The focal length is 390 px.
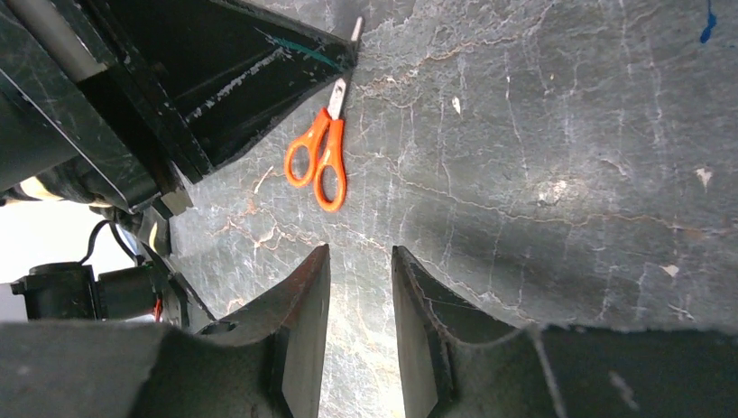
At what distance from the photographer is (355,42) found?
17.3 centimetres

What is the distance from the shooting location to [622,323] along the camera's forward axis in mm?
108

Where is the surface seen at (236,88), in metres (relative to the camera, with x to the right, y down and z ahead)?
(-0.049, -0.045, 0.145)

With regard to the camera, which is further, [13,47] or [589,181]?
[589,181]

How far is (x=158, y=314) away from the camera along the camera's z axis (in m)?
0.472

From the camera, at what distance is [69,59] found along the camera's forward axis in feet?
0.309

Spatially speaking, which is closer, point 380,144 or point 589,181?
point 589,181

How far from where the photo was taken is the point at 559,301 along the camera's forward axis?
120mm

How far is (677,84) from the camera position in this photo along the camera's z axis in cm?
9.3

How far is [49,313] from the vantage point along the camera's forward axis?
1.270 feet

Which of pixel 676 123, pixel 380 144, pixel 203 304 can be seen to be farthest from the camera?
pixel 203 304

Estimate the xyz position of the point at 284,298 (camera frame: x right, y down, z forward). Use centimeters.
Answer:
(-2.0, 2.1, 9.2)

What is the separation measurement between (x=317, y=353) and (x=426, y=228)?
74mm

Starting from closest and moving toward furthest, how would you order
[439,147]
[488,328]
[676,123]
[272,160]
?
[488,328] → [676,123] → [439,147] → [272,160]

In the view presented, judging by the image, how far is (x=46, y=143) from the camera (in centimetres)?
10.8

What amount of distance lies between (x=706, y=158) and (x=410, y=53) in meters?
0.100

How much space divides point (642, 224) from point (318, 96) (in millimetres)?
150

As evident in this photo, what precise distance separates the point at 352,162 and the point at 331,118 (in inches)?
0.96

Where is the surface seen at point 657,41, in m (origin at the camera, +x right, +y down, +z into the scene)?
(0.070, -0.040, 0.094)

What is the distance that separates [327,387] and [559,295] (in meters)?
0.157

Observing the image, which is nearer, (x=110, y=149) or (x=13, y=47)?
(x=13, y=47)

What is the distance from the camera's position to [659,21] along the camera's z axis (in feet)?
0.307
